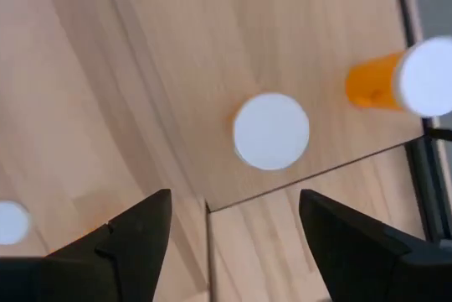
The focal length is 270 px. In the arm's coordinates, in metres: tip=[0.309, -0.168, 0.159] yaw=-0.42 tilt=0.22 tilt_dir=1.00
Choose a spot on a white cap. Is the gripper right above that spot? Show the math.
White cap: pixel (271, 130)
Going straight down, the gripper lands at: (221, 155)
Error right in the picture: about 0.025 m
Error up in the picture: about 0.024 m
Picture right, in the arm's axes = (cos(yaw), sin(yaw)) = (cos(-0.42), sin(-0.42)) = (0.913, -0.408)
Picture up, in the arm's axes = (-sin(yaw), cos(yaw)) = (0.408, 0.913)
Move = error right * picture right + error up * picture up = 0.025 * (0.913, -0.408) + 0.024 * (0.408, 0.913) = (0.033, 0.012) m
Target = tip + move = (0.309, -0.168) + (0.033, 0.012) = (0.342, -0.156) m
Distance to move = sqrt(0.033^2 + 0.012^2) = 0.035 m
Lined up (within 0.02 m)? 0.035 >= 0.02, so no
